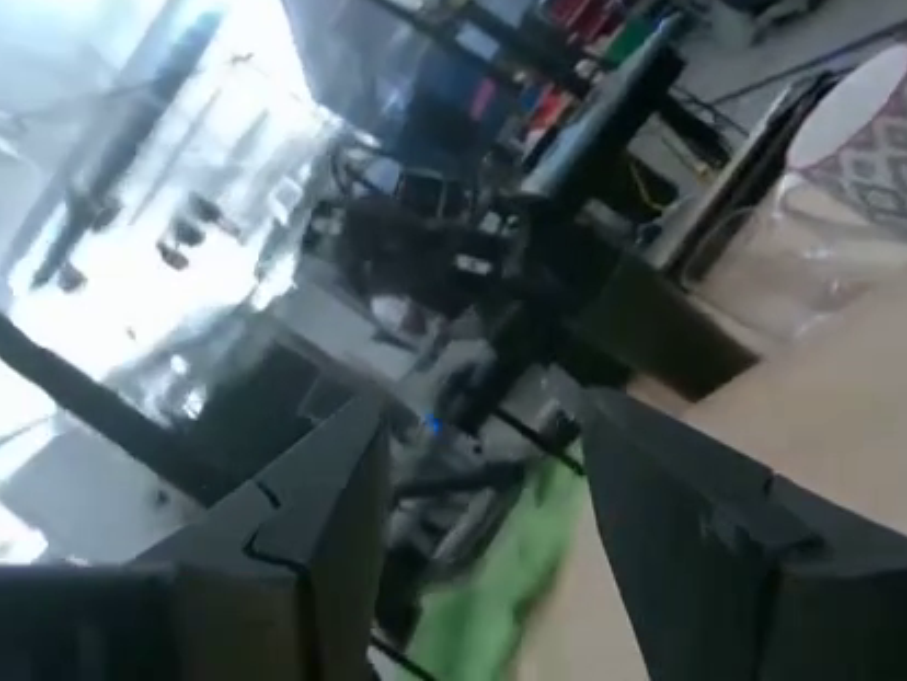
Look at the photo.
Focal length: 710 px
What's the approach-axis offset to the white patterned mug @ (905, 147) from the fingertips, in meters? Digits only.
0.27
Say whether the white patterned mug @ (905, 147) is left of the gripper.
Nope.
